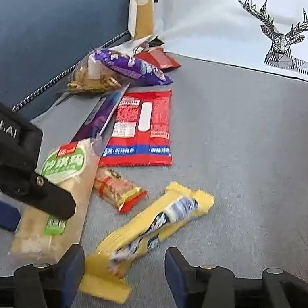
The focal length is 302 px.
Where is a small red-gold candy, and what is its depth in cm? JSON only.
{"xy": [120, 189], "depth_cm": 23.3}
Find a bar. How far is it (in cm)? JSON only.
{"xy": [76, 225], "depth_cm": 20.3}
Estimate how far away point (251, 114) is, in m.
0.306
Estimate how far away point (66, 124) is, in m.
0.331
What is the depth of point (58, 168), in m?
0.228
